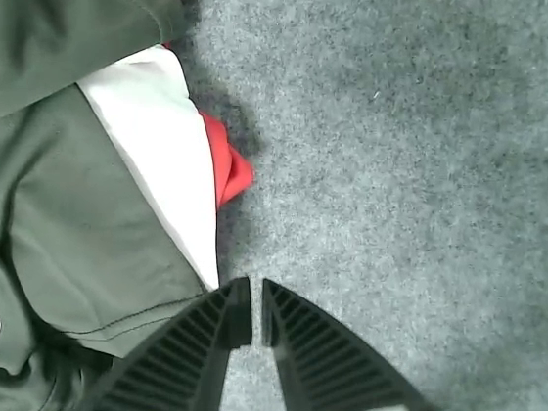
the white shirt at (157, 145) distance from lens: 16 centimetres
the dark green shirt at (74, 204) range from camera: 16 centimetres
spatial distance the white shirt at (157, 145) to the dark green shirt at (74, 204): 4 centimetres
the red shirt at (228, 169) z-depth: 17 centimetres
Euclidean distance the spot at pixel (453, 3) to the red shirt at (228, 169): 11 centimetres
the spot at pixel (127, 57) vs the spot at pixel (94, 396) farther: the spot at pixel (127, 57)
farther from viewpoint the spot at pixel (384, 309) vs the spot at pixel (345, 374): the spot at pixel (384, 309)
